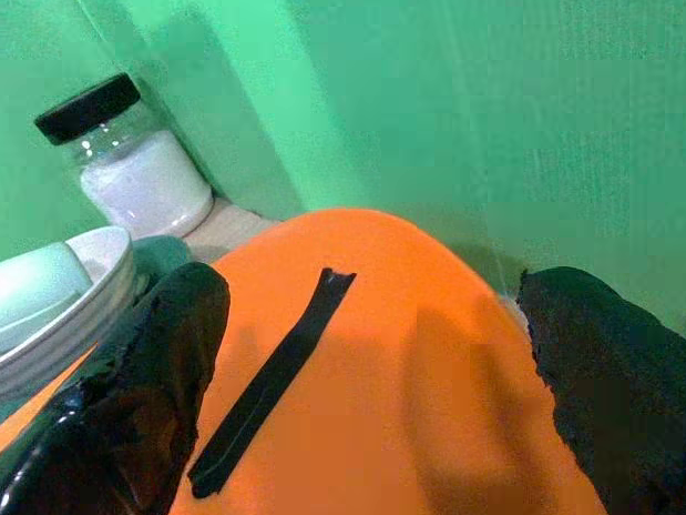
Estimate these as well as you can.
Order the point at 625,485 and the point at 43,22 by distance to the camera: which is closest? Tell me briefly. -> That's the point at 625,485.
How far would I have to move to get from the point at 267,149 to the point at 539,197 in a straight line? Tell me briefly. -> I get 8.3 inches.
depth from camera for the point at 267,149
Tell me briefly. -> It's about 13.0 inches away.
